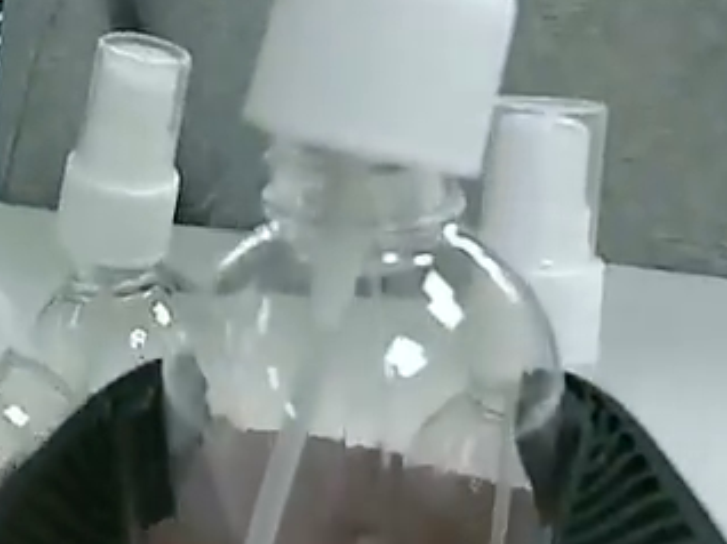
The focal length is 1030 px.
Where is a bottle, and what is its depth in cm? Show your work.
Location: (108, 323)
Edge pixels: (57, 210), (172, 215)
Size in the image = √((172 - 57)² + (215 - 210)²) = 115 px
Real size ≈ 2.3 cm
Depth = focal length × real size / size in the image = 1030 × 2.3 / 115 = 20.6 cm
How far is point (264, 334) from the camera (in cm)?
10.8
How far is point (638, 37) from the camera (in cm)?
37.1
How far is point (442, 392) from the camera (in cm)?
10.8
